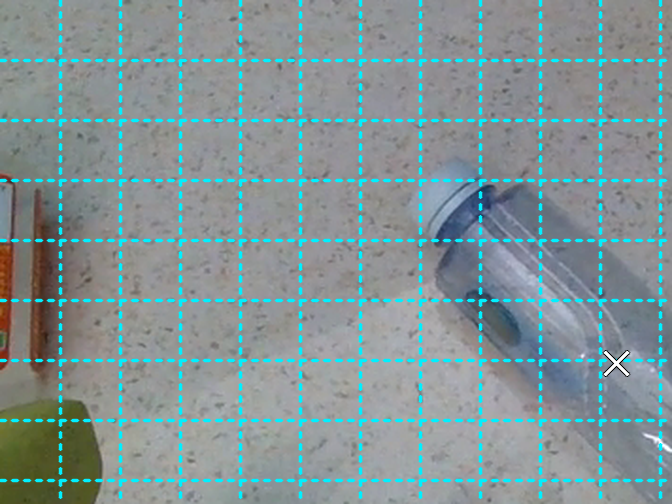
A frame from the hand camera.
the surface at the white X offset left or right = 5.5 cm to the right.
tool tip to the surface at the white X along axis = 12.6 cm.
